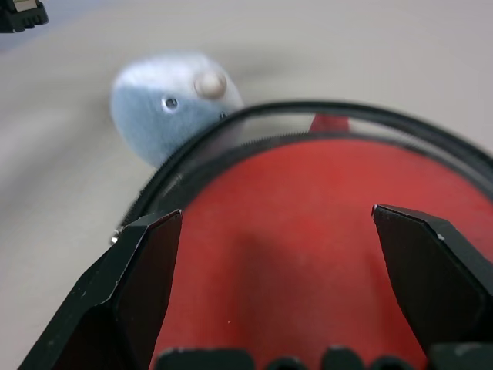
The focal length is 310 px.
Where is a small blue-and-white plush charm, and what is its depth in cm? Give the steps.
Pixel: (168, 95)
Edges: (119, 133), (217, 63)
Span in pixels = sqrt((217 - 119)^2 + (133 - 63)^2) = 120 px
Physical span: about 7.1 cm
Distance from the camera = focal length * physical span / span in pixels = 310 * 7.1 / 120 = 18.3 cm
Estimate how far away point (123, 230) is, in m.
0.075
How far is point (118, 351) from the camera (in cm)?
6.3
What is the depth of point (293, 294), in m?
0.093
